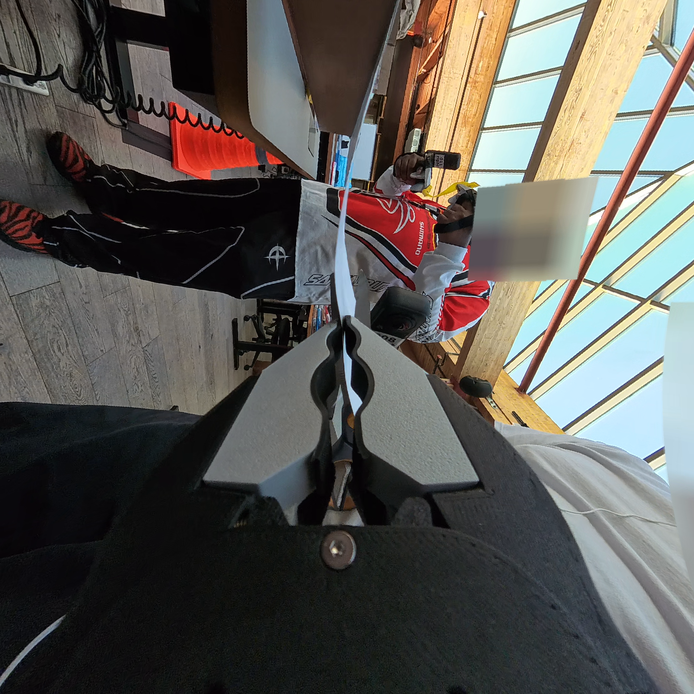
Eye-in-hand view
Give me the range from the camera to the point at <560, 311>. (in metres) Answer: 3.83 meters
Tell me the distance from the viewpoint to the point at <60, 140>. (in metres) Answer: 0.85 meters
Between the point at <518, 488> and the point at <490, 329>, what's closest to the camera? Answer: the point at <518, 488>
Which is nearer in depth, the point at <251, 632> or the point at <240, 353>? Answer: the point at <251, 632>
Can you measure the point at <518, 488> to the point at <560, 311>? (in metres) Answer: 4.70 meters
